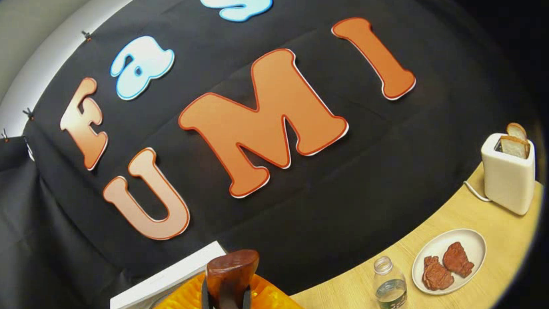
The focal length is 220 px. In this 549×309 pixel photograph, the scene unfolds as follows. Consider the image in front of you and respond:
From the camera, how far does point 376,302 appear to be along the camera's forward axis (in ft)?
1.142

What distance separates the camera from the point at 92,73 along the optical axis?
0.508 meters

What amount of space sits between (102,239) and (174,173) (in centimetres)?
49.1

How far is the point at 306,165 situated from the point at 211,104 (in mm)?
303

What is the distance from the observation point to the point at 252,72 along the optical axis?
20.49 inches

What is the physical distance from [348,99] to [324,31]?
240 mm

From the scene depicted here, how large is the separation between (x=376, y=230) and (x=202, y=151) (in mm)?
587

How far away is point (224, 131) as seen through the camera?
1.748 feet

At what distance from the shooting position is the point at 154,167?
539mm

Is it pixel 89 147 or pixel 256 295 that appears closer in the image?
pixel 256 295

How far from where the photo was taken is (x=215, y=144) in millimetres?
536

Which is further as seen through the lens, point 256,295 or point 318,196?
point 318,196

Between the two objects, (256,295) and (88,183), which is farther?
(88,183)

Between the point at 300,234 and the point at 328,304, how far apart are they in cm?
25.2

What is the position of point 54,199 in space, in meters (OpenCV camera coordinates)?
(-0.913, 0.192, 0.517)

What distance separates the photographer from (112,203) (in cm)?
56.7

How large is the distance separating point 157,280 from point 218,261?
0.200m

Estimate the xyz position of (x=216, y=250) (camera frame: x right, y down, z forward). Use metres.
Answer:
(-0.067, 0.135, 0.232)

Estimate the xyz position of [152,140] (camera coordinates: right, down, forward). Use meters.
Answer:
(-0.342, -0.053, 0.533)

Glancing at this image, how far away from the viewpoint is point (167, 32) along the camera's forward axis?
50.5 centimetres

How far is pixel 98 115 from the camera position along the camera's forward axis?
521mm
